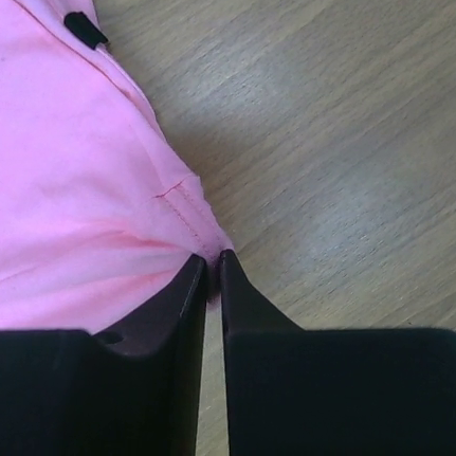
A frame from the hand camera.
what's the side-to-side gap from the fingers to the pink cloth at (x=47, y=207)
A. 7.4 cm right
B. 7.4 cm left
B
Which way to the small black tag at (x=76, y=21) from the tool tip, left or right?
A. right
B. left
B
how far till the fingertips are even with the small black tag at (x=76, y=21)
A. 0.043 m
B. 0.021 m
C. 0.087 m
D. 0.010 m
C
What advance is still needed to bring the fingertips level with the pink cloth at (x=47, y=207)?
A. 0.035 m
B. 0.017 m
A
